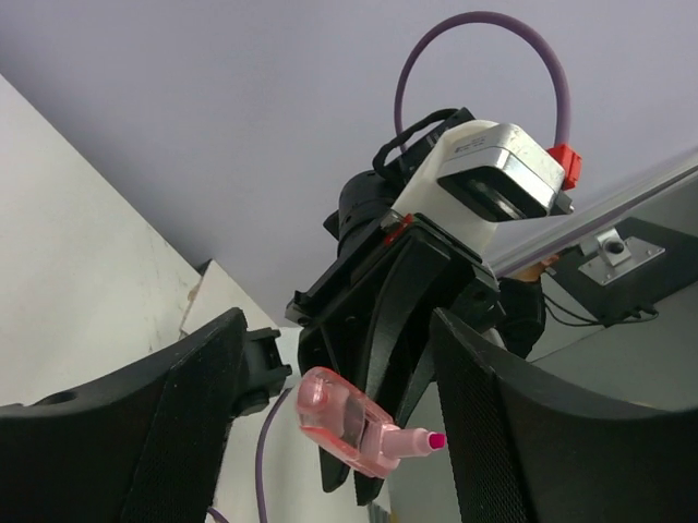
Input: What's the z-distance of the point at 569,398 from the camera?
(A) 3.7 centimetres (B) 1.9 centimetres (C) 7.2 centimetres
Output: C
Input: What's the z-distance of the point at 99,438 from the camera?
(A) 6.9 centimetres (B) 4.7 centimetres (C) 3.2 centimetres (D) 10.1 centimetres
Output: A
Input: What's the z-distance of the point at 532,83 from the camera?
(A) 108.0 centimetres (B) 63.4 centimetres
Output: B
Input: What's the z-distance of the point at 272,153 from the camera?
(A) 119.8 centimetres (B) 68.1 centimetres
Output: B
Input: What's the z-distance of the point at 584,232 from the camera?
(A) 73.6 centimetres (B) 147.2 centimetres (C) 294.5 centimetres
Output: A
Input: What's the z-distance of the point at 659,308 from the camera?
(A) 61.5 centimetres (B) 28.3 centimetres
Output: A
